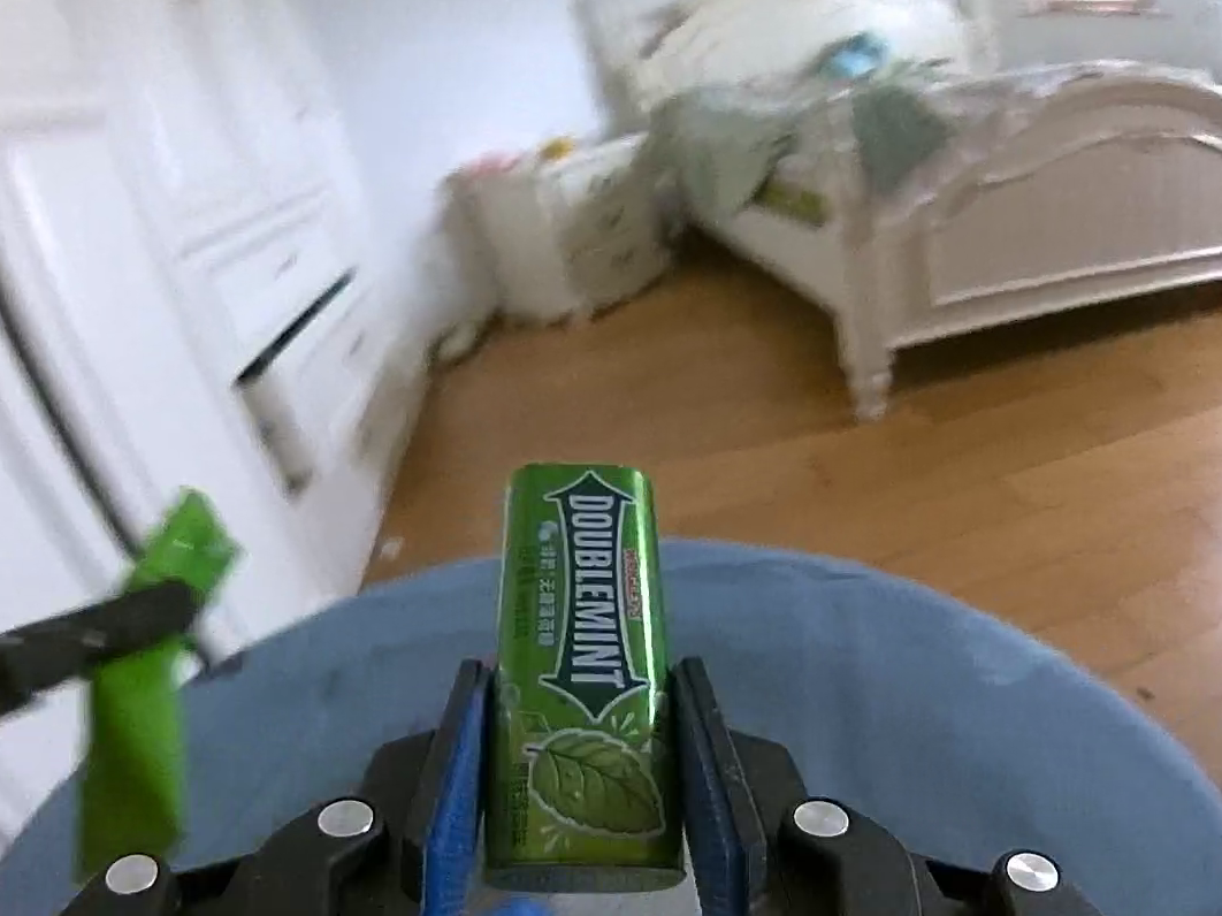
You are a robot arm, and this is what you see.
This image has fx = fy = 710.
open gripper how much for the green Doublemint gum pack? Give it in mm. Answer in JSON.
Answer:
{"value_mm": 28}
Pick the farther one: the table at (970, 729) or the green Doublemint gum pack. Answer in JSON.
Answer:
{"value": "table"}
